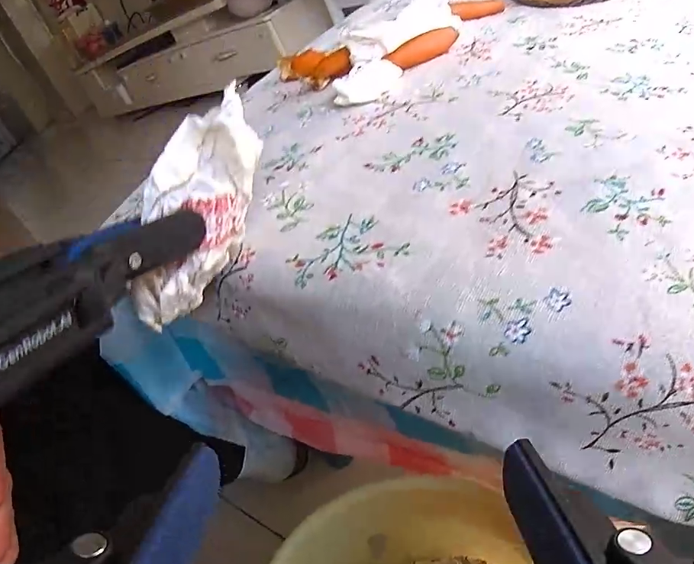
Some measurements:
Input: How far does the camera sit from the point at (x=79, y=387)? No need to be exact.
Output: The point at (x=79, y=387) has a depth from the camera of 34 cm.
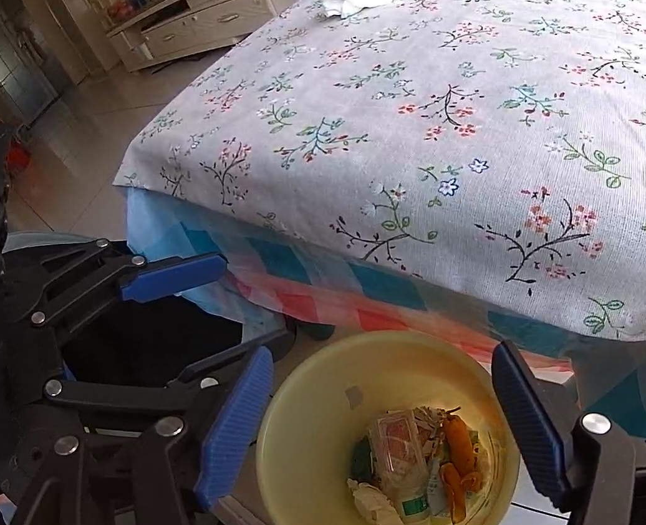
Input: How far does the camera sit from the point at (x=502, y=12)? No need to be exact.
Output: The point at (x=502, y=12) has a depth from the camera of 25 cm.
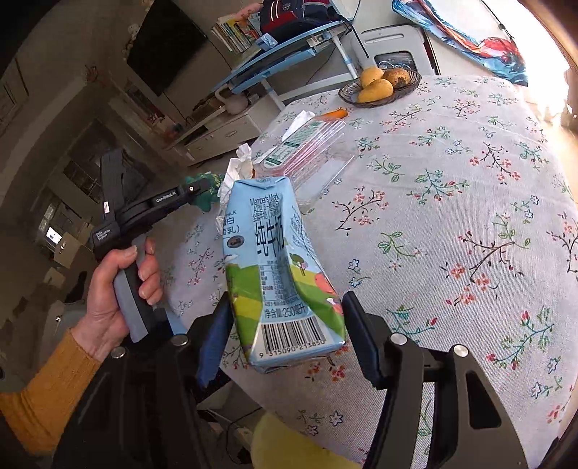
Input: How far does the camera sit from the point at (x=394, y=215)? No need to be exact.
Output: The point at (x=394, y=215) has a depth from the camera of 16 cm.
